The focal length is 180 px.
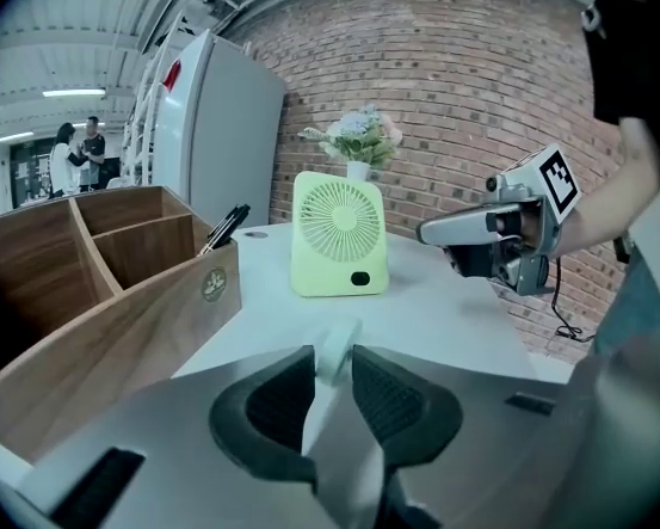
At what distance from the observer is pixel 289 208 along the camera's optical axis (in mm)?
1055

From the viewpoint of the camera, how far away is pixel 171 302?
0.294ft

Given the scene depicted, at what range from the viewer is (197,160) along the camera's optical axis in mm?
581

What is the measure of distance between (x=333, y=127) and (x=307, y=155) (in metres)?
0.646

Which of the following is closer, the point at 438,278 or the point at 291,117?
the point at 438,278

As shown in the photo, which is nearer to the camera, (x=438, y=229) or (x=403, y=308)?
(x=438, y=229)

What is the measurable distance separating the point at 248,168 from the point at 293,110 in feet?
1.498

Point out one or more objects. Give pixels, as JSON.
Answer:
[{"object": "small pale tape measure", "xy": [338, 342]}]

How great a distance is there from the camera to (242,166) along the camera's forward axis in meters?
0.783

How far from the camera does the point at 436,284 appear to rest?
306 millimetres

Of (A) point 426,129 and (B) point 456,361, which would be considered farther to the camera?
(A) point 426,129

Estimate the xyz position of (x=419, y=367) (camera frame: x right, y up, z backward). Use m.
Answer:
(0.039, -0.046, -0.069)

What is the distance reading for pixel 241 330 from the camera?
0.490 feet

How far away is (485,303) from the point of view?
258mm

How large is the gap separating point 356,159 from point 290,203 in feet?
2.407

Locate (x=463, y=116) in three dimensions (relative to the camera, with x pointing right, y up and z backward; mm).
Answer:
(555, 610, -510)

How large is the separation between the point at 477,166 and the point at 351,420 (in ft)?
2.950

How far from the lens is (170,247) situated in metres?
0.126
